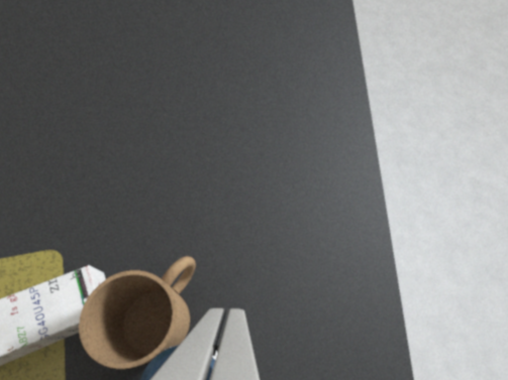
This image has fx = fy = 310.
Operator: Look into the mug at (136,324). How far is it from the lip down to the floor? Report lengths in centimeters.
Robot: 9 centimetres
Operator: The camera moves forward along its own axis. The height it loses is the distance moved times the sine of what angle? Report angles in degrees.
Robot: 64°
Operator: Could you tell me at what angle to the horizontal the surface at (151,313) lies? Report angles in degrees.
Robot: 0°
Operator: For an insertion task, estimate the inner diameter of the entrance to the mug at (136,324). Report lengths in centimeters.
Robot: 7 centimetres
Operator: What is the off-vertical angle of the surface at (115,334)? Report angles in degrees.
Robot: 1°
